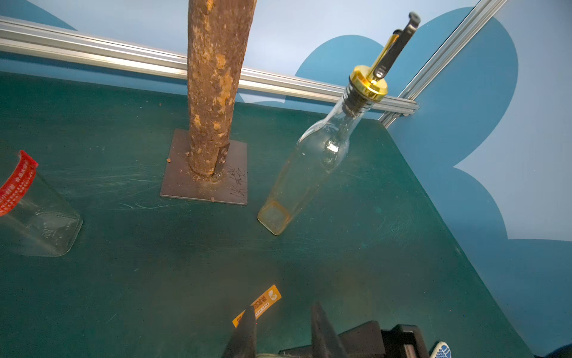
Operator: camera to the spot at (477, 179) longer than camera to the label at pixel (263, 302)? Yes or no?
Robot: yes
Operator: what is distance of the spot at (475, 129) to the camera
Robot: Somewhere near 51.7 cm.
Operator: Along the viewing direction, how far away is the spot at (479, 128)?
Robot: Estimated at 51.1 cm.
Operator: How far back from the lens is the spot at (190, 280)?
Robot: Maybe 27.9 cm.
